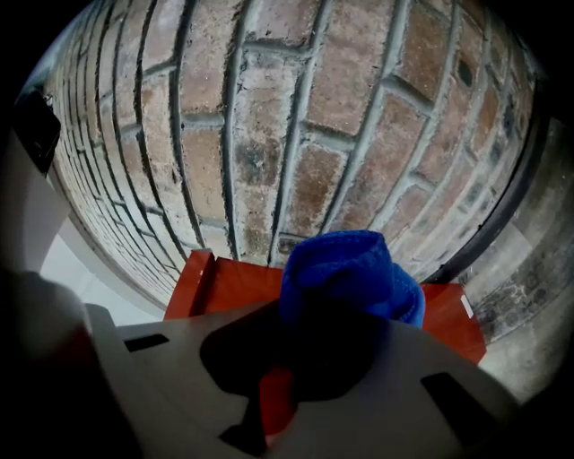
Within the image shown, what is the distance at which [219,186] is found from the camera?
0.441 feet

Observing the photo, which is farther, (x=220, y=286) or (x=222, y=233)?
(x=222, y=233)

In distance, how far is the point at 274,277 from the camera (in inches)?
5.30

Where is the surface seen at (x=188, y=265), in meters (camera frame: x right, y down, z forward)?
(-0.094, 0.032, 0.108)

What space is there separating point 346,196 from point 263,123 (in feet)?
0.343

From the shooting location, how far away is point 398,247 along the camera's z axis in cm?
17.6

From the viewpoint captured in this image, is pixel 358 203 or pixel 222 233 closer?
pixel 358 203

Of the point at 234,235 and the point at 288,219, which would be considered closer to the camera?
the point at 288,219

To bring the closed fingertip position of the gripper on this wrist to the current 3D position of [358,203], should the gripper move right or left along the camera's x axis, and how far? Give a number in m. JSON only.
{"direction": "right", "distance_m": 0.081}

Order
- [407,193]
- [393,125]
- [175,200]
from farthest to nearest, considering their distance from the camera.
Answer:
[175,200] > [407,193] > [393,125]

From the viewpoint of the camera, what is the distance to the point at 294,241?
0.596 ft

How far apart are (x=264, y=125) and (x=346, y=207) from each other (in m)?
0.114

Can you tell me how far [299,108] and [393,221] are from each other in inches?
6.34

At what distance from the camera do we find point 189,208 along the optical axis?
0.509ft

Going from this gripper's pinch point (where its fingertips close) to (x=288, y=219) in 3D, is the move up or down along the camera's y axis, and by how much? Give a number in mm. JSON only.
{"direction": "up", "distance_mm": 67}

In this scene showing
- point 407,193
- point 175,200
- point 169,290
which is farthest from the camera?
point 169,290

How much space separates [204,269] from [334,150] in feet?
0.510

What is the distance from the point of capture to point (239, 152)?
111mm

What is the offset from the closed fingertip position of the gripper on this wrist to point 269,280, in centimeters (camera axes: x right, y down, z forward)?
(-1.3, -0.4, 2.5)

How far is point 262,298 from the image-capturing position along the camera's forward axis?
11.8 centimetres

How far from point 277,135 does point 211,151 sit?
0.066 meters

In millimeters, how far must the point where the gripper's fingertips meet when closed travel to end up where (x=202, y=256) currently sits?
82

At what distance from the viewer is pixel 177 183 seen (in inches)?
5.17

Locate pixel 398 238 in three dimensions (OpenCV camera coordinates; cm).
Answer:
(15.5, 1.0, 16.3)

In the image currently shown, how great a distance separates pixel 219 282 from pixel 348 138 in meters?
0.173

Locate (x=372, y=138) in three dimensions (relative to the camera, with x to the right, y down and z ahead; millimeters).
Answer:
(72, -80, 93)

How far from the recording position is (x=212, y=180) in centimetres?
13.0
